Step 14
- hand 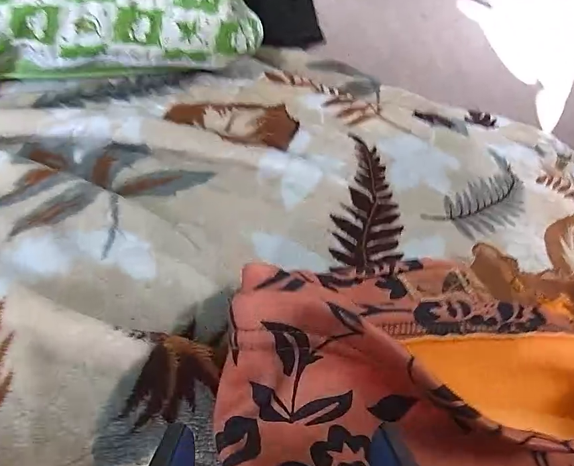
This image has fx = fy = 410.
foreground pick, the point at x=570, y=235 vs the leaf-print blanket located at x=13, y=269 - the leaf-print blanket located at x=13, y=269
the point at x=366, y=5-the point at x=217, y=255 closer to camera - the point at x=217, y=255
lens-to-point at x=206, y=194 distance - 0.29 m
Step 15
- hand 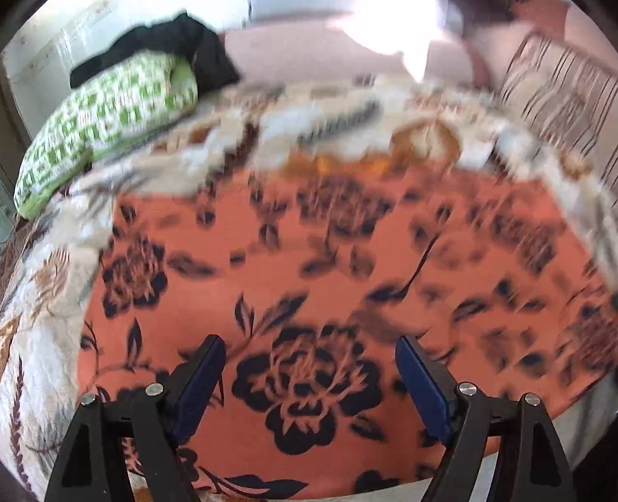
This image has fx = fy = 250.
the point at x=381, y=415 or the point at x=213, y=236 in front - the point at x=381, y=415
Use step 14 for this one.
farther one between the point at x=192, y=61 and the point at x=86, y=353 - the point at x=192, y=61
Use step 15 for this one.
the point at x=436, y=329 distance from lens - 0.13 m
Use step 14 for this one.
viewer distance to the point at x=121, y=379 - 0.16 m
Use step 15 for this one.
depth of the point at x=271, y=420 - 0.10 m
